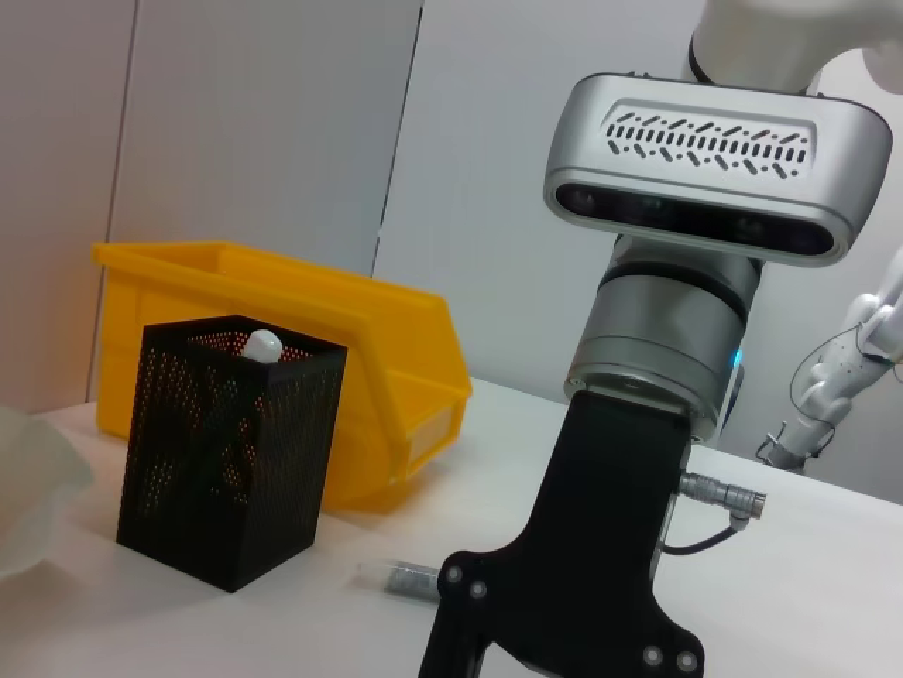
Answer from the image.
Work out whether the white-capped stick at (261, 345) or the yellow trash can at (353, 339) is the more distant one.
yellow trash can

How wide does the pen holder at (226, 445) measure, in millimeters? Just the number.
97

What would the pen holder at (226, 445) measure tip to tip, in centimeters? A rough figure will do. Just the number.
14

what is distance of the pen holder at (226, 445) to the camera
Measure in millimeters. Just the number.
388

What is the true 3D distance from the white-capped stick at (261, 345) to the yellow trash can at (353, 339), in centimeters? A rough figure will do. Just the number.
11

